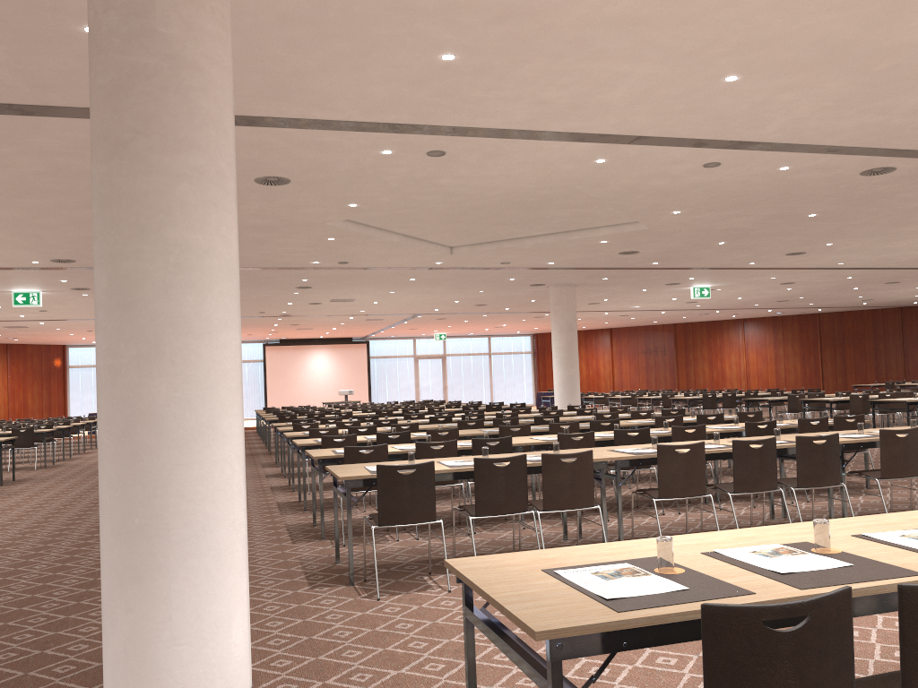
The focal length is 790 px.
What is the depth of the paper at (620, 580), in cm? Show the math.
Edge pixels: (554, 571), (687, 588)
True size ≈ 43.9 cm
Size in the image = √((687 - 554)² + (588 - 571)²) = 134 px
Depth = focal length · true size / size in the image = 790 · 43.9 / 134 = 258.8 cm
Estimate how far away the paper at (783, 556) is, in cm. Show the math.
Edge pixels: (715, 549), (851, 565)
True size ≈ 48.7 cm
Size in the image = √((851 - 715)² + (565 - 549)²) = 137 px
Depth = focal length · true size / size in the image = 790 · 48.7 / 137 = 280.8 cm
